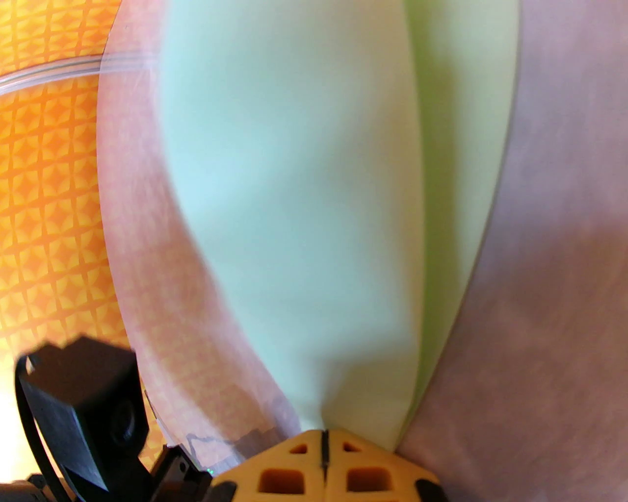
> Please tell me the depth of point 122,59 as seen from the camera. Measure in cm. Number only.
22.8
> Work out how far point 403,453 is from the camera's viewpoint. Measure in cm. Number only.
7.1
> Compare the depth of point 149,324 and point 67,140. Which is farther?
point 67,140
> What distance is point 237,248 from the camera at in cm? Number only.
10.1
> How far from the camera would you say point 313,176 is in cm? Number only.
6.7
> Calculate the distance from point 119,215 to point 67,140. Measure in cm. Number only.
38.5
